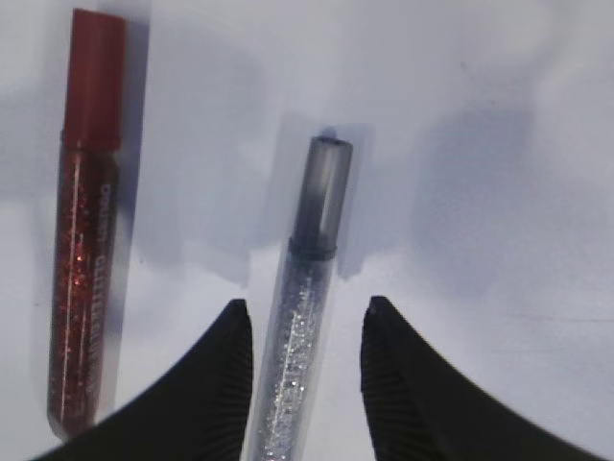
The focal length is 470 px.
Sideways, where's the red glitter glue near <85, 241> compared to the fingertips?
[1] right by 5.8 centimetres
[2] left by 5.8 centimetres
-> 2
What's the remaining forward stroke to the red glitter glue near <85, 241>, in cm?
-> 1.4 centimetres
